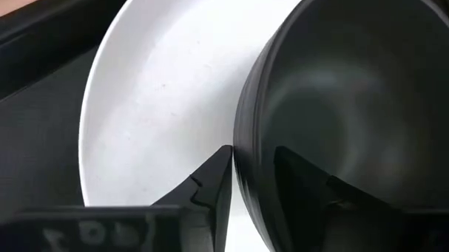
How should the TCP move vertically in its camera image, up or down, to point straight at the plate at pixel x=148, y=97?
up
Which way should the end effector shift to line up with the plate at pixel x=148, y=97, left or right?
left
How much more must the gripper move forward for its fingers to be level with the plate at pixel x=148, y=97, in mm? Leave out the unit.
27
